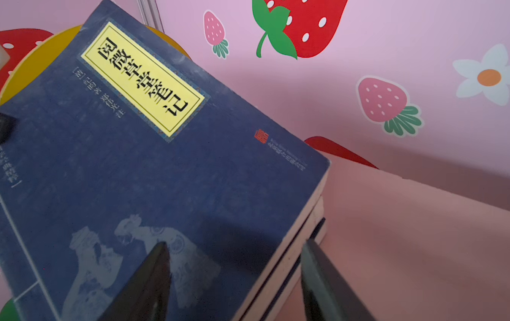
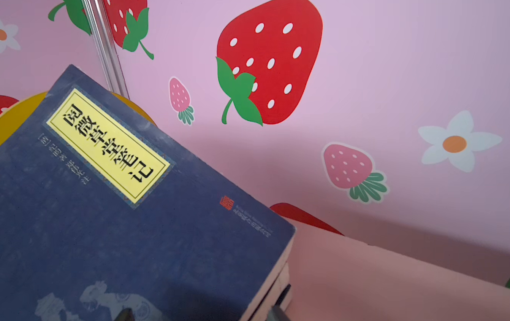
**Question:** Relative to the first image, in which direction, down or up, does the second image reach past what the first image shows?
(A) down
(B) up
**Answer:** B

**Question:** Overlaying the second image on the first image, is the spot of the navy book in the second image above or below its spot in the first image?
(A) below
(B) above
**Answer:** A

